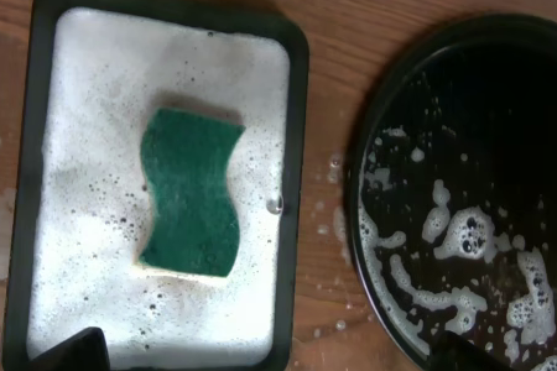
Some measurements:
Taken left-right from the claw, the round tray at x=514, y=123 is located 23.9 cm right.
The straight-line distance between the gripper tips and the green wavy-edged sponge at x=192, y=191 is 20.3 cm.
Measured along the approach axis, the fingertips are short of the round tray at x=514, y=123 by 31.5 cm.
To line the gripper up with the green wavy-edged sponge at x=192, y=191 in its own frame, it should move 5.4 cm left and 4.1 cm down.
